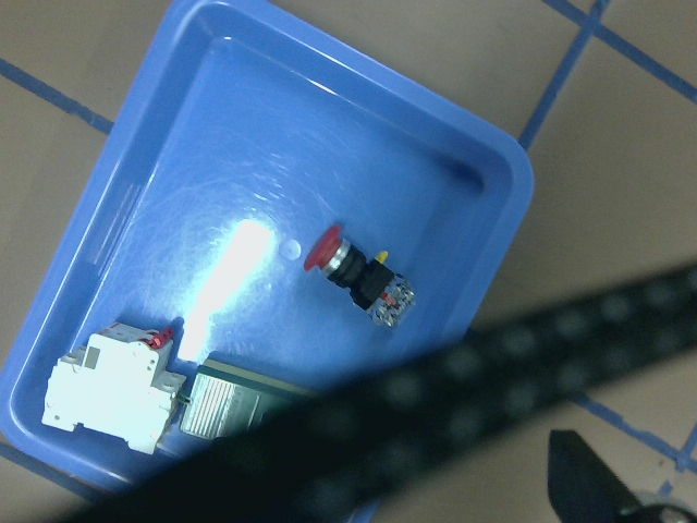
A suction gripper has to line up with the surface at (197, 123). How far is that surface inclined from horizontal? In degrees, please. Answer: 1°.
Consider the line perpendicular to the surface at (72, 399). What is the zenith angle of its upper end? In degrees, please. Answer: 2°.
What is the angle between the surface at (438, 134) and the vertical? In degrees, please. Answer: 25°.
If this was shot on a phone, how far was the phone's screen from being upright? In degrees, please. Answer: 84°.
